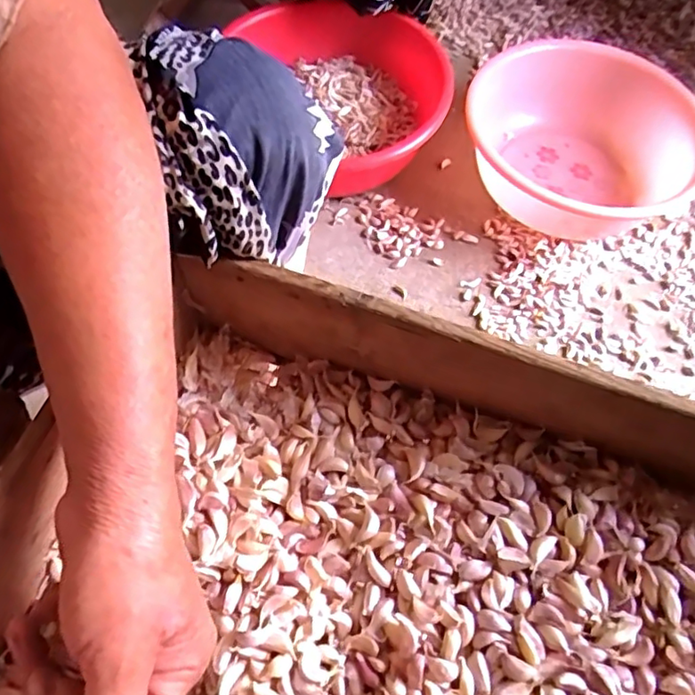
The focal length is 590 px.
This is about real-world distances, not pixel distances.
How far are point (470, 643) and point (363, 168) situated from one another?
0.626m

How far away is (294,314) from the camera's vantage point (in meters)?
0.379

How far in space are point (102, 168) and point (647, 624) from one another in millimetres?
385

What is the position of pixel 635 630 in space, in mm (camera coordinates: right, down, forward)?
(167, 164, 339)

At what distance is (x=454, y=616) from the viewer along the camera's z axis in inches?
13.62

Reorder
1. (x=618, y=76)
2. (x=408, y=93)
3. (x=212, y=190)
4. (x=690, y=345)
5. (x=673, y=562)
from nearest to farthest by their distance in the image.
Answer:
(x=212, y=190) → (x=673, y=562) → (x=690, y=345) → (x=618, y=76) → (x=408, y=93)

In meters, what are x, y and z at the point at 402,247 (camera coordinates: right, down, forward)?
(0.084, -0.152, 0.884)

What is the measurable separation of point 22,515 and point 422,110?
908mm

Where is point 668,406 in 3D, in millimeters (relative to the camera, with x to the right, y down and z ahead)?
(176, 32, 317)

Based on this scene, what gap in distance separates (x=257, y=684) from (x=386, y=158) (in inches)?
26.36

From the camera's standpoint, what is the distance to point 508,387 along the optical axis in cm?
35.6

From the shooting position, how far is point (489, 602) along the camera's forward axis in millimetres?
347

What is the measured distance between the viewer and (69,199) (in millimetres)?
259

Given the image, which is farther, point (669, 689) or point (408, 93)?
point (408, 93)

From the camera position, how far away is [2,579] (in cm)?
31.1

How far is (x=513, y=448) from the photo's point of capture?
388 mm

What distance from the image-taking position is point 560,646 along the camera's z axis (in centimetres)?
33.7

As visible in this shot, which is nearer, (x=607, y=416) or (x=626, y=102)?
(x=607, y=416)

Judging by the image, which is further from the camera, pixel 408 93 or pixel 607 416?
pixel 408 93

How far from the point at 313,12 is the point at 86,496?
1.048m

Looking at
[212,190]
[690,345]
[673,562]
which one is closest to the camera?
[212,190]

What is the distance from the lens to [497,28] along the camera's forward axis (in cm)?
112.5

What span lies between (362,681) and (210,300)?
0.253 m
